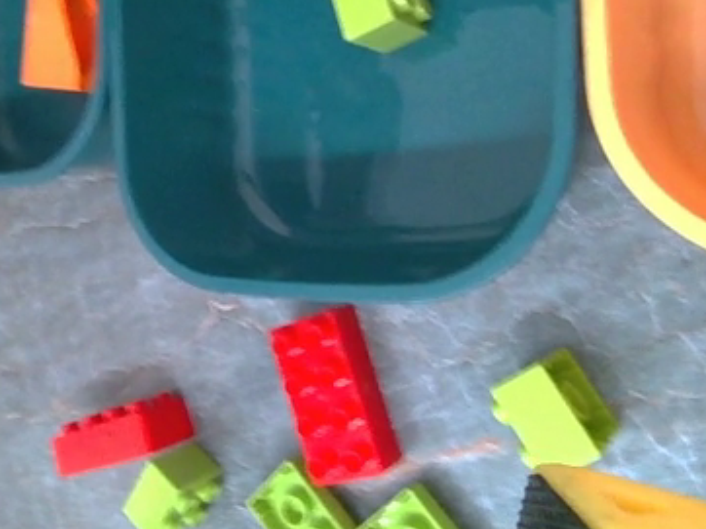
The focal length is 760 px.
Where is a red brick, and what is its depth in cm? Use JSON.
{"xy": [332, 389], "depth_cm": 29.1}
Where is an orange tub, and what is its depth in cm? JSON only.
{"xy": [654, 141], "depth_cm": 20.3}
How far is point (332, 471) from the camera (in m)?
0.29
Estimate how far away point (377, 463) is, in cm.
28.0
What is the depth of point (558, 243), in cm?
26.0
